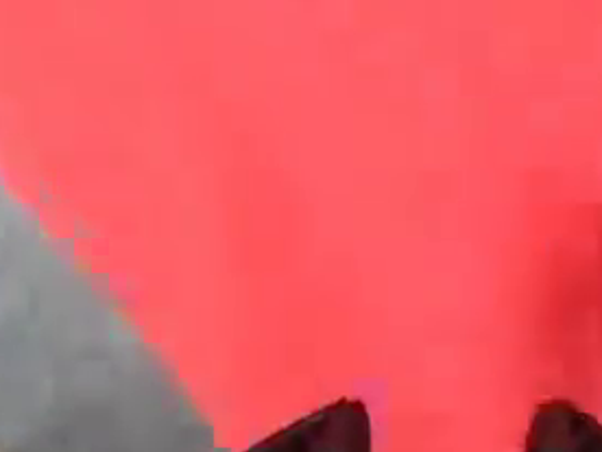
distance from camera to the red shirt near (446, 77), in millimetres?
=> 186
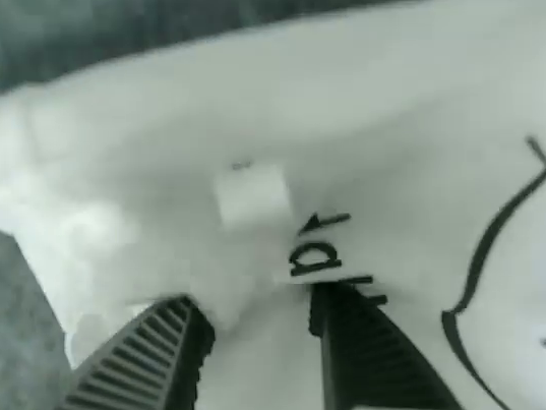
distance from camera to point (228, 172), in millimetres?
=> 125
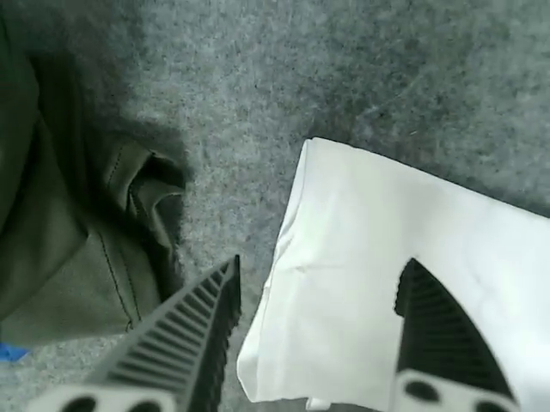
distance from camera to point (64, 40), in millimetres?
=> 179
